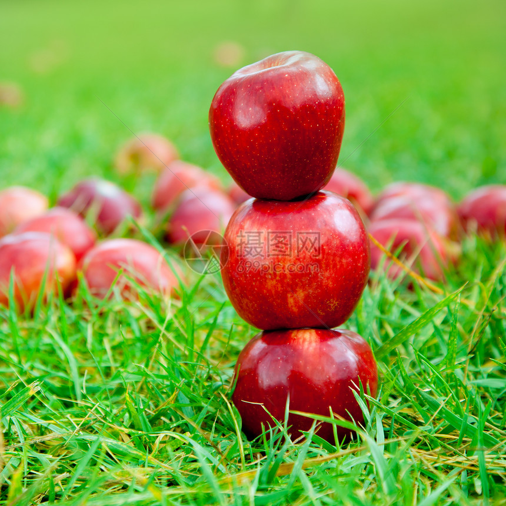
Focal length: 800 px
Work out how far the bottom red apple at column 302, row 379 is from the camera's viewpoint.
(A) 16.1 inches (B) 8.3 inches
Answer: A
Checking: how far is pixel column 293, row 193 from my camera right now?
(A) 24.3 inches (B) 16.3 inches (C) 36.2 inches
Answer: B
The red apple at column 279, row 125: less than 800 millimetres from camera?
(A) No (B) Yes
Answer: B
